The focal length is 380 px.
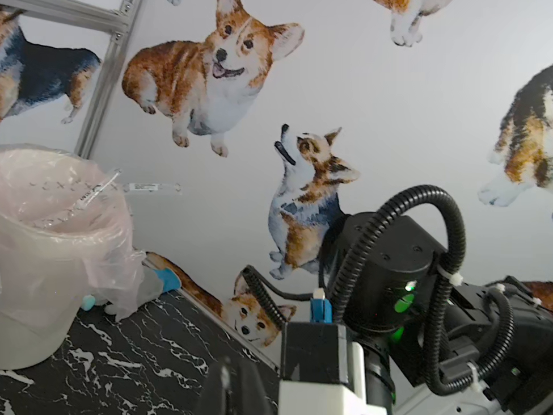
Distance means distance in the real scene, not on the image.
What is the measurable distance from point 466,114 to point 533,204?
0.560 ft

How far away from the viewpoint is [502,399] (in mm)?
487

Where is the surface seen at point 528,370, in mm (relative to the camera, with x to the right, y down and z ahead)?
(268, 162, 466)

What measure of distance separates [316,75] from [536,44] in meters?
0.341

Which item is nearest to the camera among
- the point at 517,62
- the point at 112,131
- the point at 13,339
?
the point at 13,339

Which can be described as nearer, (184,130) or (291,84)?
(291,84)

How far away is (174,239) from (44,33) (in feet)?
1.614

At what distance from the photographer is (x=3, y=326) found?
46.6cm

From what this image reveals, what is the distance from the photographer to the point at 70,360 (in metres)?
0.578

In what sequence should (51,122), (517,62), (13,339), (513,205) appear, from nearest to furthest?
(13,339) < (517,62) < (513,205) < (51,122)

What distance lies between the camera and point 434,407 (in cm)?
49.5

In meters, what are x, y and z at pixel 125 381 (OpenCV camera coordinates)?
(-0.243, 0.255, 0.604)

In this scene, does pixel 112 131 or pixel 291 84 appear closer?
pixel 291 84

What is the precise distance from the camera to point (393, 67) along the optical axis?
2.242 feet

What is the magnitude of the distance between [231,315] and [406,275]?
707mm

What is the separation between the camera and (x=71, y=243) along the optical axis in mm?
423

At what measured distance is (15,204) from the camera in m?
0.472

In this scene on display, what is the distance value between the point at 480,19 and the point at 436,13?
65 millimetres

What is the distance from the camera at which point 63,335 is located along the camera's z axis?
56.1cm

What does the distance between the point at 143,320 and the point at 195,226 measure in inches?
9.20

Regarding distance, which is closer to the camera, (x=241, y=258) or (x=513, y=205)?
(x=513, y=205)

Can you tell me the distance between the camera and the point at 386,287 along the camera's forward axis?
0.803 ft

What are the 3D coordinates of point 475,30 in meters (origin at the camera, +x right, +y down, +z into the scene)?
(0.319, -0.272, 0.636)
